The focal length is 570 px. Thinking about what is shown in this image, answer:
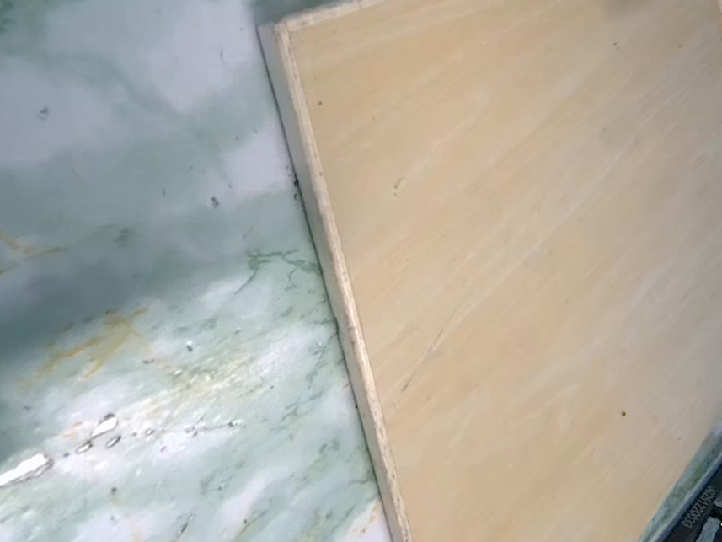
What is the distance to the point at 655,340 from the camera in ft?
1.017

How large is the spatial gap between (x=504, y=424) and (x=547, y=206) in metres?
0.079

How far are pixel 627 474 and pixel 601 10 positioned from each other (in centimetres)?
22.2

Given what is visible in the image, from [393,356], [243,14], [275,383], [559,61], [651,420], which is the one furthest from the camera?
[651,420]

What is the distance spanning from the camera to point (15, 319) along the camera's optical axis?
0.103 metres

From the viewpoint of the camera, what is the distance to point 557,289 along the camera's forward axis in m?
0.235

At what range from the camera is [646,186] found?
0.898ft

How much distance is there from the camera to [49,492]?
0.113m

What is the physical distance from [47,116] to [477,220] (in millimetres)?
133

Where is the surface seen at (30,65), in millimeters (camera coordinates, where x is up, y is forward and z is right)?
(35, 97, -60)

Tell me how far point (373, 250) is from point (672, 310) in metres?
0.230

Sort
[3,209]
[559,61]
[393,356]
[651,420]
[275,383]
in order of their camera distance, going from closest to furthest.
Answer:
1. [3,209]
2. [275,383]
3. [393,356]
4. [559,61]
5. [651,420]

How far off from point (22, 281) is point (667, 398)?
1.119ft

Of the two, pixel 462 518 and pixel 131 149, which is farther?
pixel 462 518

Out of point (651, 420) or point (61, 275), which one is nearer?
point (61, 275)

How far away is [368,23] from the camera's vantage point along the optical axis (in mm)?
147

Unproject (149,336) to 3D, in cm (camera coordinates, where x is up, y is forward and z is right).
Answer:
(-1.3, 12.2, -4.7)

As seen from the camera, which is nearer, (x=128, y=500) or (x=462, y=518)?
(x=128, y=500)

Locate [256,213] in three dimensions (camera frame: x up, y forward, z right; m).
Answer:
(0.013, 0.135, -0.025)

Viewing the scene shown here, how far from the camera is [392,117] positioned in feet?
0.517

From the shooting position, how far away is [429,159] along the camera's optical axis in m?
0.171

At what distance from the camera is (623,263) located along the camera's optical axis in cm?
27.1
